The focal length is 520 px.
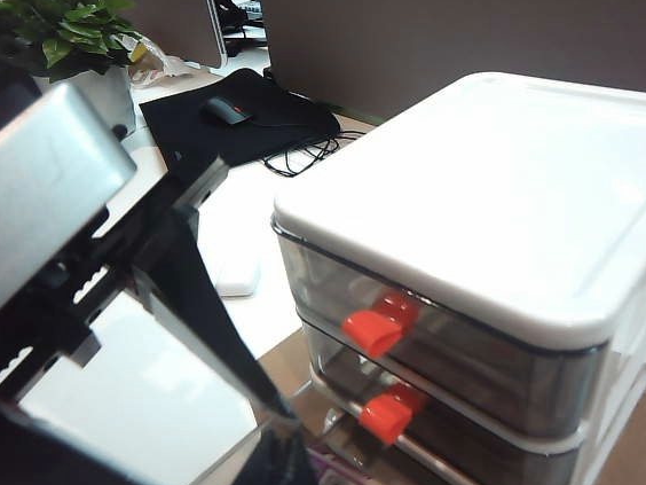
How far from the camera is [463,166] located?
0.704 feet

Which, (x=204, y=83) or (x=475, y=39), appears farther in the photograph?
(x=204, y=83)

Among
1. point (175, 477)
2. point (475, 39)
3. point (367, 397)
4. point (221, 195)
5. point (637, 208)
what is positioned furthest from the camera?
point (221, 195)

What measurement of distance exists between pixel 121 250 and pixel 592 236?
15.4 centimetres

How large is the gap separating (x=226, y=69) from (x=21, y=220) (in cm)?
120.5

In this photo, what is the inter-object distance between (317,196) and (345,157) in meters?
0.03

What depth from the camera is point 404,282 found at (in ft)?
0.56

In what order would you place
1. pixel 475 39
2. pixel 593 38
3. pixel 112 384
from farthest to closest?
pixel 475 39 > pixel 593 38 > pixel 112 384

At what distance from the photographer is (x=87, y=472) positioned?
0.16 m

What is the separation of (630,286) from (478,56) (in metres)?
0.58

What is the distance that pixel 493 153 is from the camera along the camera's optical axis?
0.22 m

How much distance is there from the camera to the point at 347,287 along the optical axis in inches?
7.70

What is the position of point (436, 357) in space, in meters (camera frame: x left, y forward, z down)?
(-0.040, 0.179, 0.040)

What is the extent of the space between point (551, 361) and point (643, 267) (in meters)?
0.04

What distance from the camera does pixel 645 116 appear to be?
23.1cm

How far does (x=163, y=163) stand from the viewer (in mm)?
861

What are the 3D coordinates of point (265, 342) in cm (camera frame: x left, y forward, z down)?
(5.5, 49.5, 9.5)

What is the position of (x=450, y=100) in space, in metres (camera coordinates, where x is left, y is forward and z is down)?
(-0.067, 0.272, -0.074)

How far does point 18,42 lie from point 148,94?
0.35 metres

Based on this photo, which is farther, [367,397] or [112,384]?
[112,384]

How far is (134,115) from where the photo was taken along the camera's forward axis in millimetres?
1000

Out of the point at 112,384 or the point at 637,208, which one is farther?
the point at 112,384

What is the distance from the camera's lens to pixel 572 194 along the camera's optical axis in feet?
0.61
